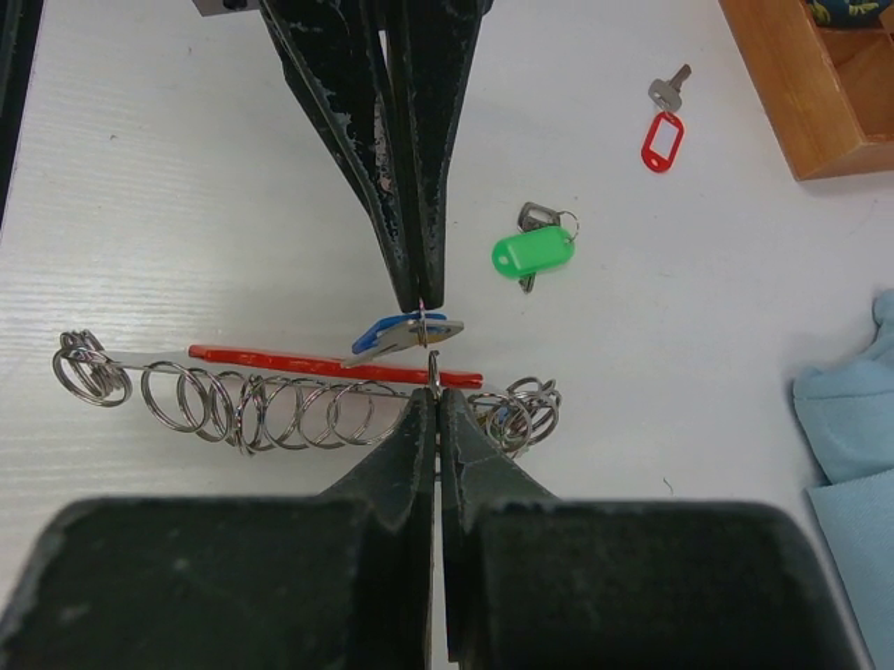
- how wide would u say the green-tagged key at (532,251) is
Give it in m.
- 0.022 m
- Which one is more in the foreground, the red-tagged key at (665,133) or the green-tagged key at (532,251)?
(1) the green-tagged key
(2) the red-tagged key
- 1
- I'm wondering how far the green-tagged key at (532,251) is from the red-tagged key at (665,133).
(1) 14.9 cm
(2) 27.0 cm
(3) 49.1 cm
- 1
